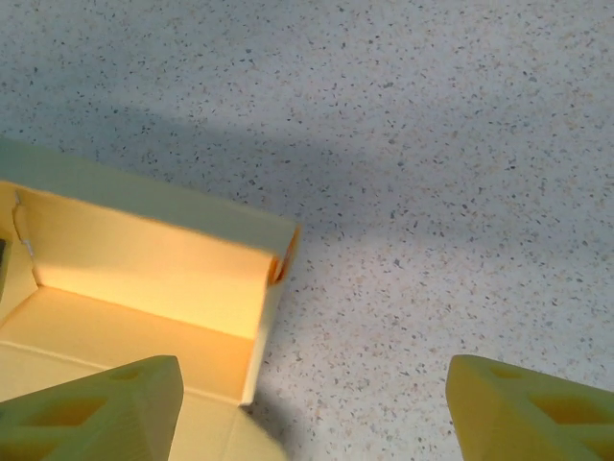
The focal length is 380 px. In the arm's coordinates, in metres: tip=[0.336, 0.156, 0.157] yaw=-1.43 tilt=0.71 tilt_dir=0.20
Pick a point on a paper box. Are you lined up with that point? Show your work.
Paper box: pixel (127, 268)
Where the gripper would land if lowered vertically: (326, 347)
Gap right in the picture ≈ -0.111 m
Gap up in the picture ≈ 0.045 m
Picture right, in the arm's axes = (cos(yaw), sin(yaw)) = (cos(-1.43), sin(-1.43)) = (0.140, -0.990)
Picture up, in the arm's axes = (-sin(yaw), cos(yaw)) = (0.990, 0.140)
Move = gap right × picture right + gap up × picture up = -0.111 × (0.140, -0.990) + 0.045 × (0.990, 0.140) = (0.029, 0.116) m
Goal = tip + move = (0.336, 0.156) + (0.029, 0.116) = (0.365, 0.272) m
Distance to move = √(0.029² + 0.116²) = 0.120 m
Lined up (within 0.02 m)? 0.120 ≥ 0.02, so no
